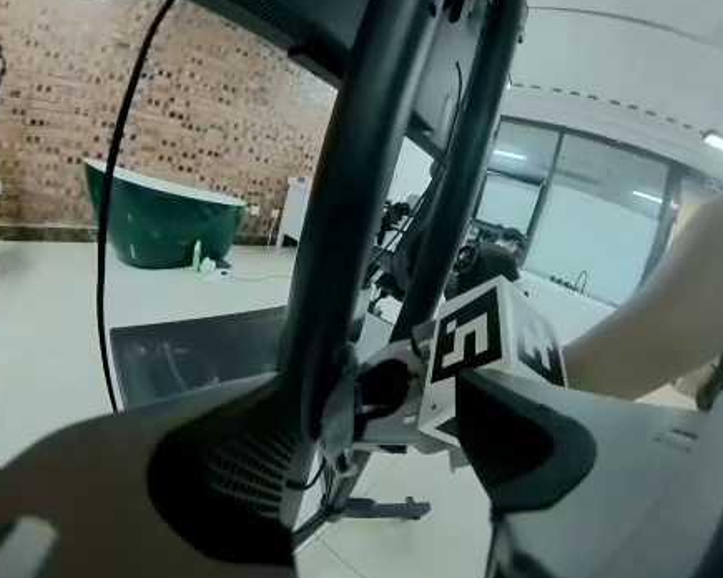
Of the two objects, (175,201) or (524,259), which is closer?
(175,201)

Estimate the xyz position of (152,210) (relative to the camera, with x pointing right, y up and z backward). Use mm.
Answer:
(-1381, 469, -1339)

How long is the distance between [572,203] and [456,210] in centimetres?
380.3

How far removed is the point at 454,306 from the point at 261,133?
109.95 inches

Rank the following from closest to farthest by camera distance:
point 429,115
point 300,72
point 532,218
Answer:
1. point 429,115
2. point 300,72
3. point 532,218

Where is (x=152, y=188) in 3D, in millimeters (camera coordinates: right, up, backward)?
(-1341, 588, -1264)

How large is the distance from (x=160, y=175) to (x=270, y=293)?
1.429m

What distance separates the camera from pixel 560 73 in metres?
1.746

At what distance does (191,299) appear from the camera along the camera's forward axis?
4.687 feet

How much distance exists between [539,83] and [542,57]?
621mm

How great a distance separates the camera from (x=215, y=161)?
2.003 m

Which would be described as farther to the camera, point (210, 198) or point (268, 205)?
point (268, 205)

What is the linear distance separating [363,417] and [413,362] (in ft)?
0.195

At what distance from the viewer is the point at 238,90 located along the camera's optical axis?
178.3cm

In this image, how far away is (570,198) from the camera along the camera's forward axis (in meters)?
2.664

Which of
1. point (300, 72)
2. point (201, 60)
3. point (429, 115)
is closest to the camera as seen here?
point (429, 115)

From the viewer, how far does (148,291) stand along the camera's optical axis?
1349 mm

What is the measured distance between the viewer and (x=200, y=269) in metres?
1.791

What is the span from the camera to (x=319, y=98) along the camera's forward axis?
95.11 inches

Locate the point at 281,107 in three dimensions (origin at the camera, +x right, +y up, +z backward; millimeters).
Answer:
(-875, 1876, -2169)

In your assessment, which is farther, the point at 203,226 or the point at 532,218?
the point at 532,218

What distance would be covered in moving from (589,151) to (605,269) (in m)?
1.684

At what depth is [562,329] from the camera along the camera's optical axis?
2.563 metres
